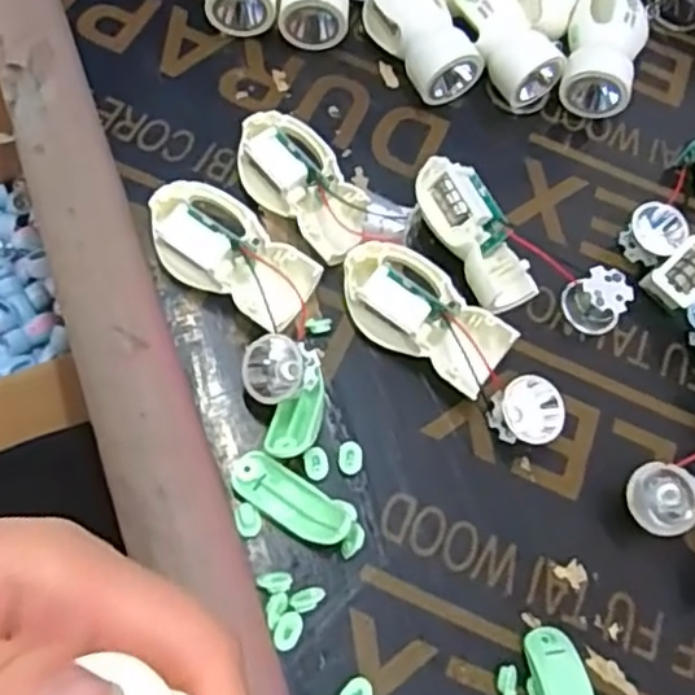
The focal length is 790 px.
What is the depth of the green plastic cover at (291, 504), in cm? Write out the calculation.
Edge pixels: (231, 464), (346, 536)
Physical span ≈ 4.5 cm
Apparent span = sqrt((346 - 231)^2 + (536 - 464)^2) = 136 px
Depth = focal length * physical span / apparent span = 790 * 4.5 / 136 = 26.1 cm
